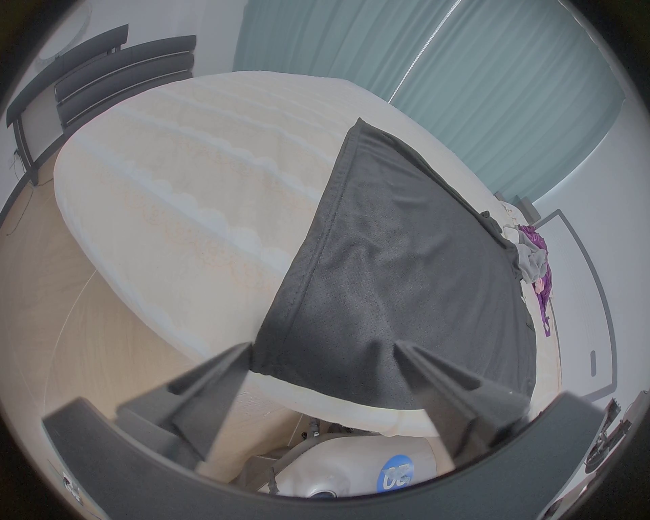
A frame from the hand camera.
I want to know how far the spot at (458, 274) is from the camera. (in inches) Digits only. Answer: 7.6
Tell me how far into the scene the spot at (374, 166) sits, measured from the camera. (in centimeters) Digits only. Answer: 22.4
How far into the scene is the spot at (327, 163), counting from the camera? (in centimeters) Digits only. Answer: 19.0
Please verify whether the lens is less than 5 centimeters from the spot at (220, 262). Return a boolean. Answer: False
